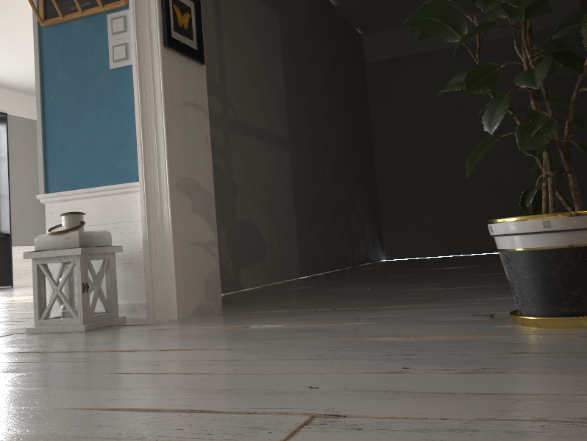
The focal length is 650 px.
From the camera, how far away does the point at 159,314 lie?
9.01 feet

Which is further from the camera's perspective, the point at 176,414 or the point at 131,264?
the point at 131,264

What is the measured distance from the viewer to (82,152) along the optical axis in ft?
9.63

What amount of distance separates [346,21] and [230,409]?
7348 mm

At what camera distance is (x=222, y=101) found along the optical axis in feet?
14.3

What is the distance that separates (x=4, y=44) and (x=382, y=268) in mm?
5292

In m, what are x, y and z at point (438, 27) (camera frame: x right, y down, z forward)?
(0.44, -0.59, 1.98)

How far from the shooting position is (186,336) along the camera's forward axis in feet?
7.04

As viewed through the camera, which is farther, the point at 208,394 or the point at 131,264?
the point at 131,264

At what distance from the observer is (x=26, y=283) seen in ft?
32.2

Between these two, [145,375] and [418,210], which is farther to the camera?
[418,210]

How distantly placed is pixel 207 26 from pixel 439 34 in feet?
8.35

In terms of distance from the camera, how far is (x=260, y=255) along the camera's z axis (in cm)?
471

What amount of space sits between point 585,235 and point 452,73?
22.8 feet

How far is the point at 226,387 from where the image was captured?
1292mm

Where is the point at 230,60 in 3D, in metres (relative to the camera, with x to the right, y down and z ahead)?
(-0.44, -1.13, 4.53)

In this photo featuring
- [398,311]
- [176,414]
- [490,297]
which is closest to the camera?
[176,414]

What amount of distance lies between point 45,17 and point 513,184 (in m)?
6.32

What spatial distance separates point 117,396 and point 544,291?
3.69ft

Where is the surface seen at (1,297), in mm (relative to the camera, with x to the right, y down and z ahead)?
(-2858, 748, 6294)

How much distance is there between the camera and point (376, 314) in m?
2.35

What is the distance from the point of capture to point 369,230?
26.0ft

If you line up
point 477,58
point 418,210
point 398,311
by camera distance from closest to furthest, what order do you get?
point 477,58, point 398,311, point 418,210
